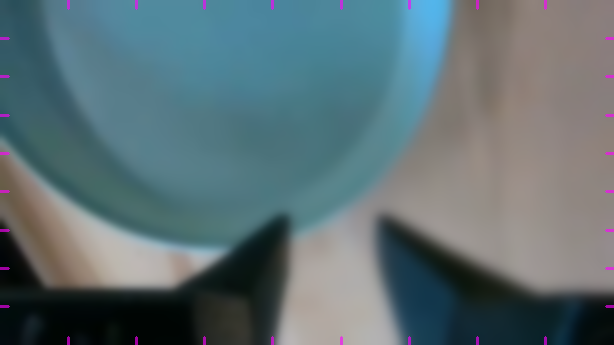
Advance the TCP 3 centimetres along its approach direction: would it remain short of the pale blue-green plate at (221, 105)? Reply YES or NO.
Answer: YES
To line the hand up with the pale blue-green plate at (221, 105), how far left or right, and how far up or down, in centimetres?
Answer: Left: 4.9 centimetres / up: 3.7 centimetres
